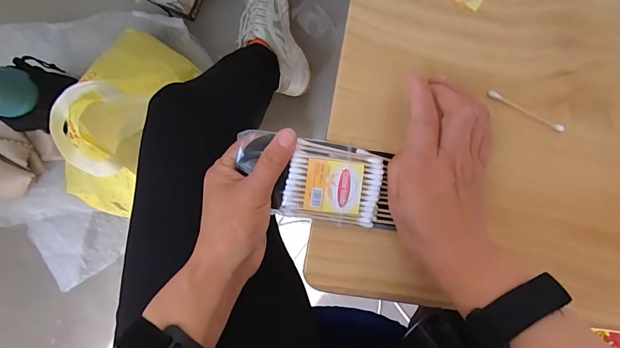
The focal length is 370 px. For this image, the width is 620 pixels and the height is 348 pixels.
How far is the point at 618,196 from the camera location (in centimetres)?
32.0

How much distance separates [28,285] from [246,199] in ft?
2.590

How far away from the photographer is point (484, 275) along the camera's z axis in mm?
251

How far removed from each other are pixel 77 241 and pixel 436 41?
79.7 cm

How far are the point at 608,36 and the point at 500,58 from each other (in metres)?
0.100

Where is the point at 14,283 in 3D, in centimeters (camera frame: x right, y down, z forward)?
(-62.4, 23.2, 77.7)

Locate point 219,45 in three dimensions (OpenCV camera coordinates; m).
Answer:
(-0.209, -0.298, 0.854)

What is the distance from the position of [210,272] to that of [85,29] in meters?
0.730

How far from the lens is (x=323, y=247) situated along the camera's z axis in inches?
11.56

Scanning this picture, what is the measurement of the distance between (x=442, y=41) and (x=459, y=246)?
0.531ft

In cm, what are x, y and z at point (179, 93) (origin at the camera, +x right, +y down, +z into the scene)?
(-15.2, -9.4, 43.0)

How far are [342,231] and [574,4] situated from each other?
0.879ft

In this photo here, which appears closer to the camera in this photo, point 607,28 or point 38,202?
point 607,28

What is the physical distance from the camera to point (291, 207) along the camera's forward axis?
0.280m

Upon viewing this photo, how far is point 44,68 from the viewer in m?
0.654

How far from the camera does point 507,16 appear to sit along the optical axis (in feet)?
0.989

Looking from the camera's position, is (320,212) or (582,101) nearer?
(320,212)

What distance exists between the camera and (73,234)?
0.776m

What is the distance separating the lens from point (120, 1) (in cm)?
79.8

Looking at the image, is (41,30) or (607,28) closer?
(607,28)

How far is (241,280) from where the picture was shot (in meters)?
0.268

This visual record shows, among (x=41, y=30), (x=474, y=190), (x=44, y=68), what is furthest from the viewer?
(x=41, y=30)

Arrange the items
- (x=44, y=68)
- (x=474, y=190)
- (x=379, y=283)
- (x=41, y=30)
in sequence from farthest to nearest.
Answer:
(x=41, y=30), (x=44, y=68), (x=379, y=283), (x=474, y=190)
